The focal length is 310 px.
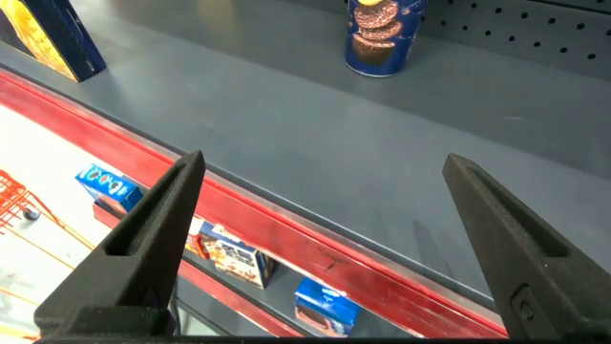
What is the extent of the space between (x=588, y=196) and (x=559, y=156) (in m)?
0.04

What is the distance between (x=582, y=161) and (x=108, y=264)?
1.169ft

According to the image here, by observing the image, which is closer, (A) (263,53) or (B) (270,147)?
(B) (270,147)

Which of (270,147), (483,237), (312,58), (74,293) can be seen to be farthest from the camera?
(312,58)

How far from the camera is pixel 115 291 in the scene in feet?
0.21

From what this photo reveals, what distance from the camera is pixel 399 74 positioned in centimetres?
33.6

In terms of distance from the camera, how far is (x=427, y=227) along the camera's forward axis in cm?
22.8

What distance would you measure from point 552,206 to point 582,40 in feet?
0.74

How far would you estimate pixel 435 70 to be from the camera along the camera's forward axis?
0.34m

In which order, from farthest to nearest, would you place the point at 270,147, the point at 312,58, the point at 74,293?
the point at 312,58
the point at 270,147
the point at 74,293

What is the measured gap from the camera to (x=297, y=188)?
0.26m

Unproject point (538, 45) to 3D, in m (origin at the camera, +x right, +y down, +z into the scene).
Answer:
(0.277, -0.149, 0.367)

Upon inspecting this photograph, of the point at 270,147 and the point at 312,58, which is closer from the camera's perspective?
the point at 270,147

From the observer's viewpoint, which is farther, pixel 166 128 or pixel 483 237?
pixel 166 128

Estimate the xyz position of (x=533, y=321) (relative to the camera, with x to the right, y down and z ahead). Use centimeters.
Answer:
(5.4, 3.6, 7.4)

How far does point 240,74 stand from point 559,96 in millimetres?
333

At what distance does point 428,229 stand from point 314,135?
12.7cm

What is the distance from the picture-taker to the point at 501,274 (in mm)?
86

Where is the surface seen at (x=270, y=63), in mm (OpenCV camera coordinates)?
(-38, -120, 346)

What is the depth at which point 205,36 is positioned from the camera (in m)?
0.38

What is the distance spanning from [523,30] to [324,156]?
0.30m

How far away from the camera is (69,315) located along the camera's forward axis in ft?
0.19

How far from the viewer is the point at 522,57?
14.83 inches
